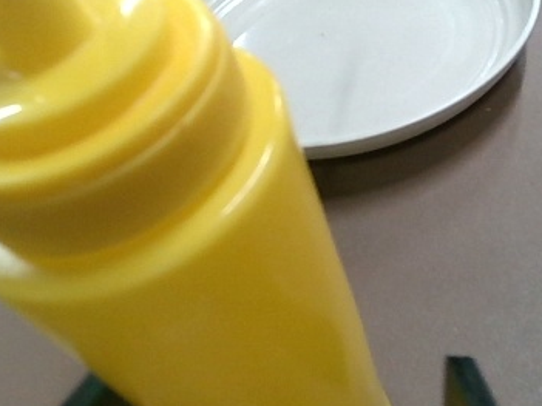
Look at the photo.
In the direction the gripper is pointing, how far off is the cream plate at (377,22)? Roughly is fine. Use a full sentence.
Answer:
Along the tool axis, the cream plate at (377,22) sits beyond the tool tip by 6 inches.
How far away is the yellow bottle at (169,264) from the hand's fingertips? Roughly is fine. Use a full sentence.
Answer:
The straight-line distance between the gripper tips and the yellow bottle at (169,264) is 4 inches.
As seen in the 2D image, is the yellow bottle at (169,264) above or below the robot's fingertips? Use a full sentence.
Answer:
In the 2D image, the yellow bottle at (169,264) is above the robot's fingertips.
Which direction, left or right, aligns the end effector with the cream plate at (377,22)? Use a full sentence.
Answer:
For alignment with the cream plate at (377,22), the direction of travel is right.
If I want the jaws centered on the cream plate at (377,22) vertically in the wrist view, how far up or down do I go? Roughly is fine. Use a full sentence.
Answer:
The up/down offset of the cream plate at (377,22) from the tool axis, in the gripper frame, is 4 inches up.
